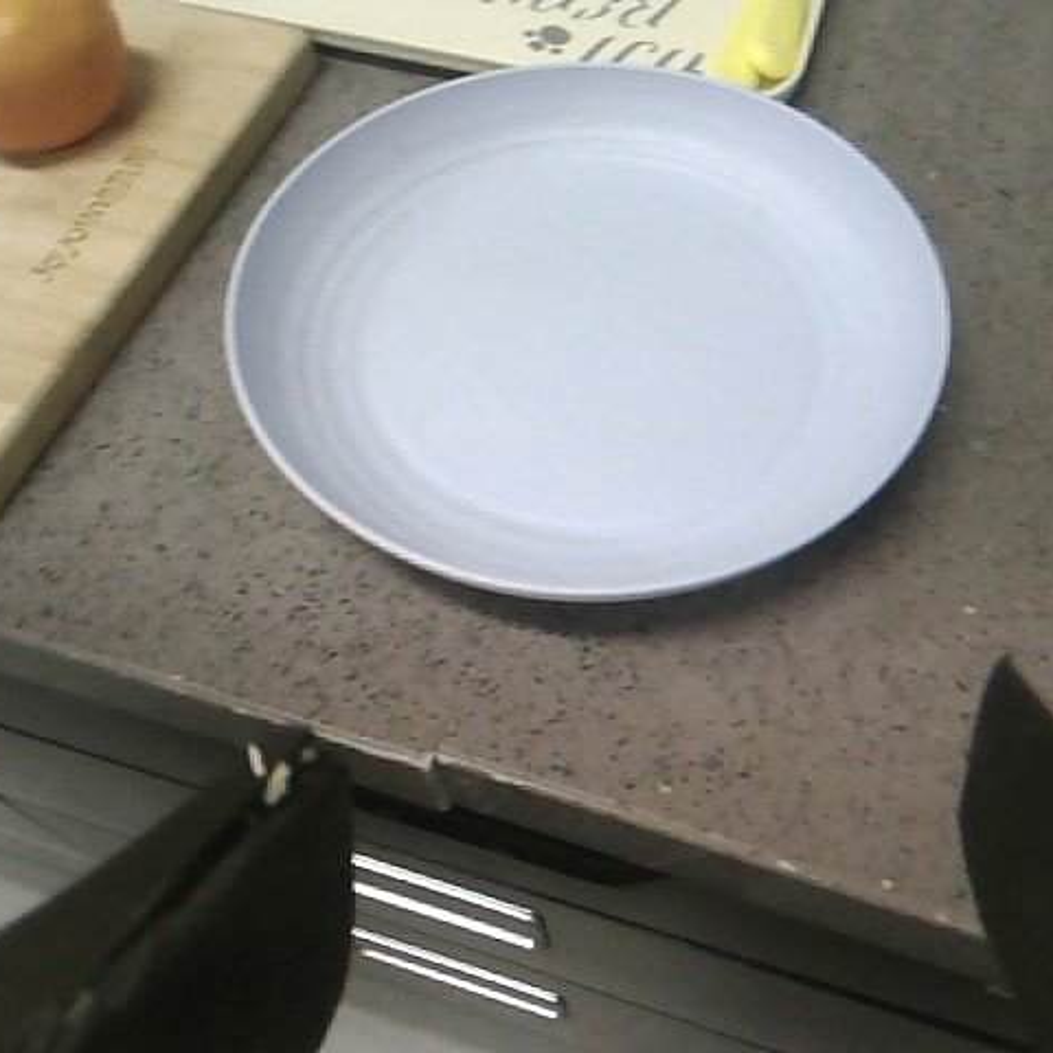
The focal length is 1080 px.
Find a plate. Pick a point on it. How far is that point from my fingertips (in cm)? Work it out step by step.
Where the fingertips would meet: pixel (657, 797), depth ≈ 11.7 cm
Plate: pixel (595, 330), depth ≈ 37.1 cm
Forward = object depth − fingertip depth = 37.1 − 11.7 = 25.4 cm
Right of the fingertips ≈ -1.5 cm
Down from the fingertips ≈ -9.1 cm
Straight-line distance = √(forward² + right² + down²) = √(25.4² + (-1.5)² + (-9.1)²) = 27.0 cm
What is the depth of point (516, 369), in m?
0.36
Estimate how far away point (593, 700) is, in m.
0.30
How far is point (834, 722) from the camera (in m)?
0.30
